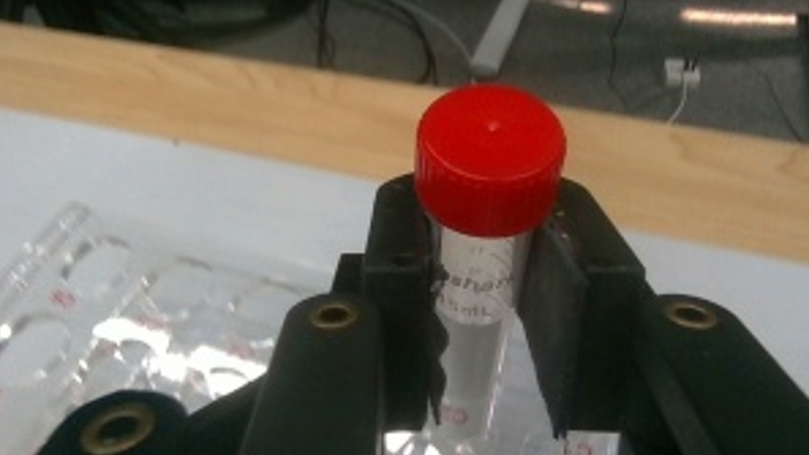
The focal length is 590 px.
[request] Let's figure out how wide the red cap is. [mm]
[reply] 17 millimeters.
